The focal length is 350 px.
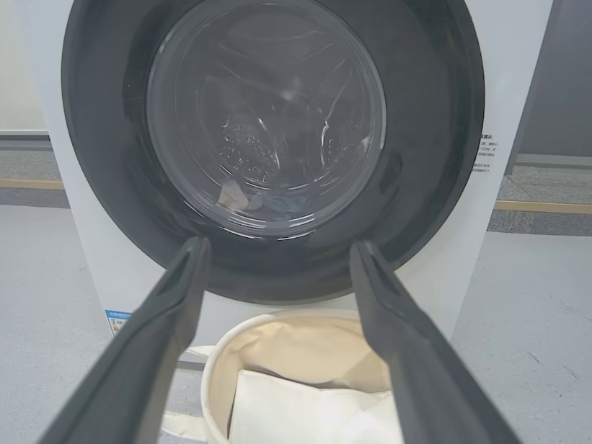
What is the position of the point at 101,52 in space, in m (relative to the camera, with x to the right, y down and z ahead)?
(-0.223, -0.194, 0.385)

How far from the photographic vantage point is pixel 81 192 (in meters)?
0.508

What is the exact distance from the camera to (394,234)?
0.439 m

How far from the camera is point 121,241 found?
21.11 inches

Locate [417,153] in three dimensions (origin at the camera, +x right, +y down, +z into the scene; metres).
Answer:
(0.139, -0.078, 0.396)

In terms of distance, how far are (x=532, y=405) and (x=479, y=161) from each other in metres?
0.504

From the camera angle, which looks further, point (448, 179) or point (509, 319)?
point (509, 319)

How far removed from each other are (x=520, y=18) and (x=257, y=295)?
45.6 cm

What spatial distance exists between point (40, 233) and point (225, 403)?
3.372 ft

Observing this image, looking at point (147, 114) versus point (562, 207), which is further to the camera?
point (562, 207)

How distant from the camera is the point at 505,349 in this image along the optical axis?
0.746 meters

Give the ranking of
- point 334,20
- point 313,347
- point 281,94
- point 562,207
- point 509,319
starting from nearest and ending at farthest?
point 334,20, point 281,94, point 313,347, point 509,319, point 562,207

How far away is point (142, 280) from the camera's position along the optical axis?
22.49 inches

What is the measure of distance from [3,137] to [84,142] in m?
1.383

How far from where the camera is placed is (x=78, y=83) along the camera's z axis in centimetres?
38.9

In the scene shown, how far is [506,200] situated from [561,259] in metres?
0.232

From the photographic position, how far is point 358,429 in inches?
20.00

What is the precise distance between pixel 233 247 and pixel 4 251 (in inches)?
38.68

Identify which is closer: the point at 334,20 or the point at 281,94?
the point at 334,20

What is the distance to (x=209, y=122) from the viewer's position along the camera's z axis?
0.474m

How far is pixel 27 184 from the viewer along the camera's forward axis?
1243 mm

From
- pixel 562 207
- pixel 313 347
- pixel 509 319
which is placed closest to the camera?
pixel 313 347

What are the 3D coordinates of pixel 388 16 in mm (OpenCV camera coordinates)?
(92, -205, 338)
